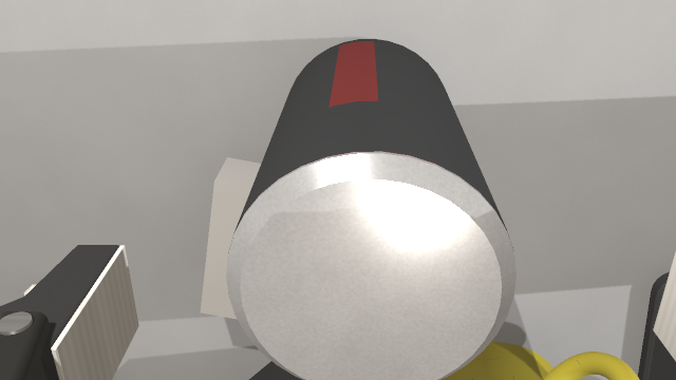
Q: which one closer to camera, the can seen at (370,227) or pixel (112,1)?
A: can seen at (370,227)
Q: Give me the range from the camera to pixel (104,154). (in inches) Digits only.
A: 10.0
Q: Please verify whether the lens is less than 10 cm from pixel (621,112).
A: no
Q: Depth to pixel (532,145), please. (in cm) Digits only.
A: 24.4
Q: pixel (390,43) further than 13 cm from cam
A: yes
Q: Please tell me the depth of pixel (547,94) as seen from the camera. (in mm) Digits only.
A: 234
